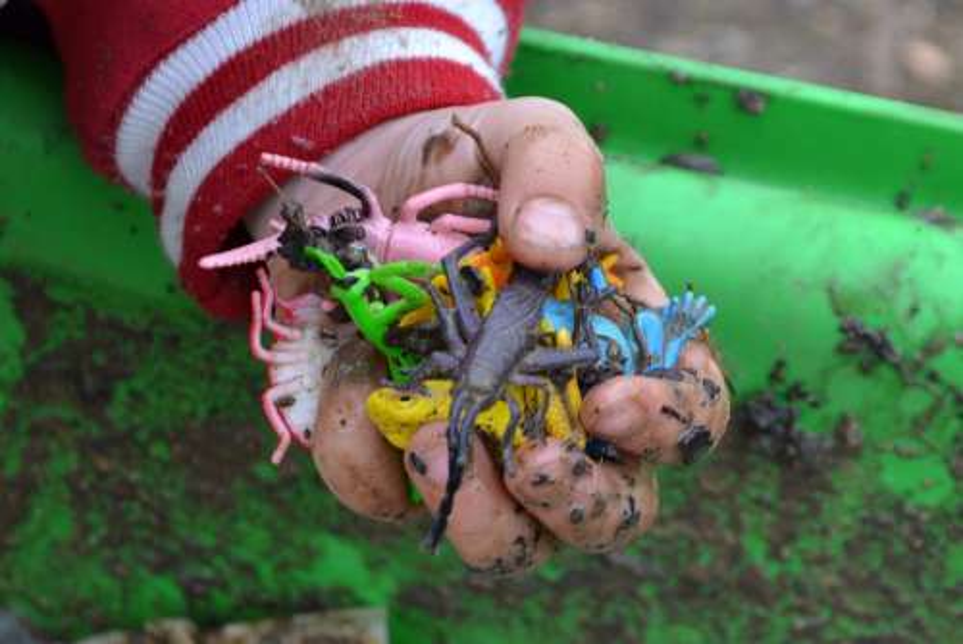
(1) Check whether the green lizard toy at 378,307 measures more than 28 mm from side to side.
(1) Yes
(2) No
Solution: (2)
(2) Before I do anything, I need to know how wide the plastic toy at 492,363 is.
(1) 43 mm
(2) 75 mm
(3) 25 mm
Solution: (3)
